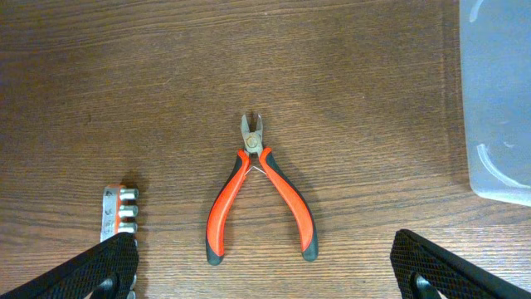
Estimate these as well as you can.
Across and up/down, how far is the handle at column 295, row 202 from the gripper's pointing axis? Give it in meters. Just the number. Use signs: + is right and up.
(0.020, -0.039)
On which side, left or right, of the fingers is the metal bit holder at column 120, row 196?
left
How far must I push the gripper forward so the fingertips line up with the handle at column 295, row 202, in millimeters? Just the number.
76
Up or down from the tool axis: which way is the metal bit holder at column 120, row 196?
down
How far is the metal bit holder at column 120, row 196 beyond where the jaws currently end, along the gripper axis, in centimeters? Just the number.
9.2
